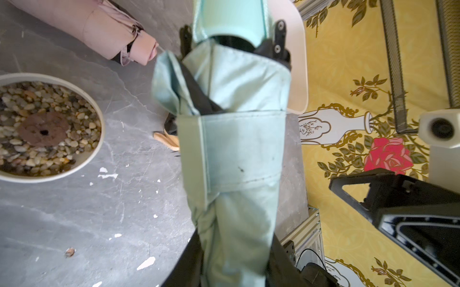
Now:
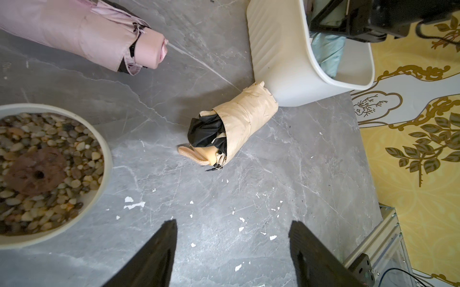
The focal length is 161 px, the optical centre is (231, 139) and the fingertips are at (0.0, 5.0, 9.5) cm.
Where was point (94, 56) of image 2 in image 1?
[93, 44]
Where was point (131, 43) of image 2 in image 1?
[129, 41]
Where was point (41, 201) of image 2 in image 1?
[44, 153]
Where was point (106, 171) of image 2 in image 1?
[102, 139]
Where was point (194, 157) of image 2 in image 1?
[167, 143]
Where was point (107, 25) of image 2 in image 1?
[110, 22]
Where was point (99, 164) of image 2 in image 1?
[94, 132]
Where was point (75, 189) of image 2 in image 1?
[73, 148]
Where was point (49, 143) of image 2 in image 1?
[56, 108]
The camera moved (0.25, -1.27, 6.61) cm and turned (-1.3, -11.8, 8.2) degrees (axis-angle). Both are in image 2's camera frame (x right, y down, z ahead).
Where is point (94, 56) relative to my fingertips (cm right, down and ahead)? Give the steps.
In image 1: (93, 44)
Lens distortion: small
Corrected for the turn = (93, 44) rotated by (1.3, 11.8, -8.2) degrees = (131, 69)
Parallax in x = 131 - 94 = 37 px
Pixels from centre = 131 - 231 = -100 px
Depth = (focal length * move right - pixels from centre * move ahead) / parallax = (161 * 0.25 - (-100) * 6.61) / 37 = (40.25 - (-661)) / 37 = 701.25 / 37 = 19.0 cm
Right of the camera ≈ -16.3 cm
Down from the camera ≈ -9.2 cm
Offset = (right, down, depth) - fingertips = (-16.3, -9.2, 19.0) - (0.0, 5.0, 9.5) = (-16.3, -14.2, 9.5) cm
Would closing now pinch that exact spot? no
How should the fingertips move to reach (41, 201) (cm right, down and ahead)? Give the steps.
In image 1: (44, 153)
Lens distortion: small
Corrected for the turn = (44, 153) rotated by (1.3, 11.8, -8.2) degrees = (111, 167)
Parallax in x = 111 - 41 = 70 px
Pixels from centre = 111 - 231 = -120 px
Depth = (focal length * move right - pixels from centre * move ahead) / parallax = (161 * 0.25 - (-120) * 6.61) / 70 = (40.25 - (-793.2)) / 70 = 833.45 / 70 = 11.9 cm
Right of the camera ≈ -14.1 cm
Down from the camera ≈ 4.4 cm
Offset = (right, down, depth) - fingertips = (-14.1, 4.4, 11.9) - (0.0, 5.0, 9.5) = (-14.1, -0.6, 2.4) cm
Would closing now pinch that exact spot? no
